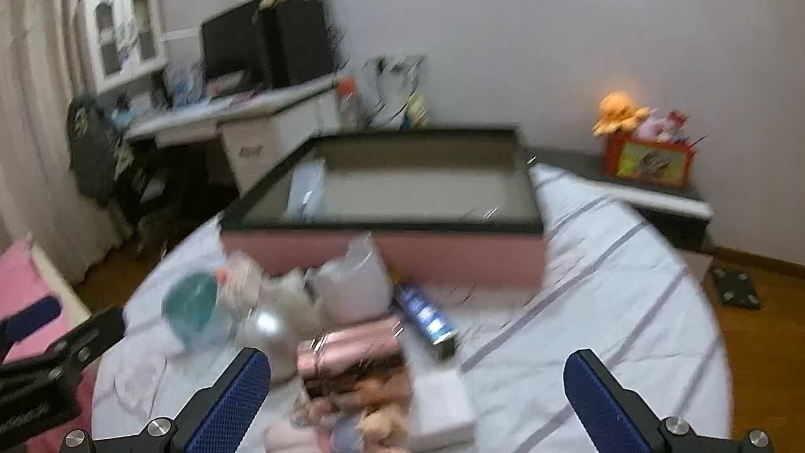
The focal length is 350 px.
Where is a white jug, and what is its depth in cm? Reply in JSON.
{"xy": [353, 284], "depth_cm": 23.5}
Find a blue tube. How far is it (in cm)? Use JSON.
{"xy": [427, 319], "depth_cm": 23.1}
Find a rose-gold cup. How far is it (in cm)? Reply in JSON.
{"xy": [351, 360], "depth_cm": 15.7}
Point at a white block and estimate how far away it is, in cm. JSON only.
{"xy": [442, 410], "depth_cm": 17.2}
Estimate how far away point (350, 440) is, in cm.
14.8
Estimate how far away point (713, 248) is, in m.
0.902
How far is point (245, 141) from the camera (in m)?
1.163
